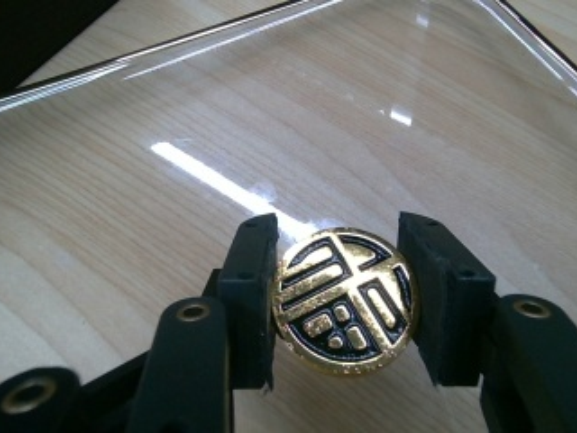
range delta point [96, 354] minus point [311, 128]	-1.2 inches
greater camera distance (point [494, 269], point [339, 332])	point [494, 269]
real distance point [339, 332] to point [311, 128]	3.8 inches
